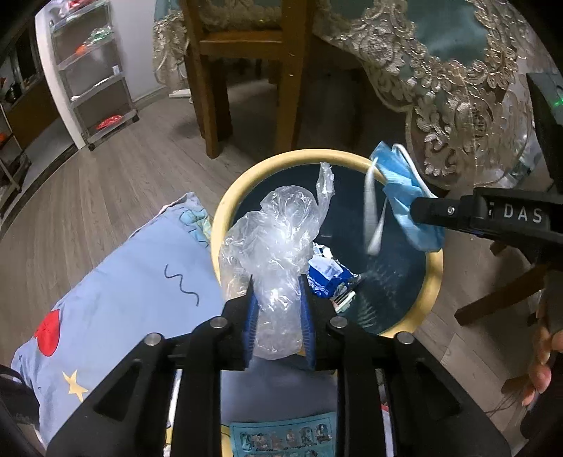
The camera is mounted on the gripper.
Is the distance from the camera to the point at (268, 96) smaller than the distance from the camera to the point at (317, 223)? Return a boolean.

False

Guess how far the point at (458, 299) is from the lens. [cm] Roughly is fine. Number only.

41

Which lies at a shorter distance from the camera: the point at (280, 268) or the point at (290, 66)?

point at (280, 268)

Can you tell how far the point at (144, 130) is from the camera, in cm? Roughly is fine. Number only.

82

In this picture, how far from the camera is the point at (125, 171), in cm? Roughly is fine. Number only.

66

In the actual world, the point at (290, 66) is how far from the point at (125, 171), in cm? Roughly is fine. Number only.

71

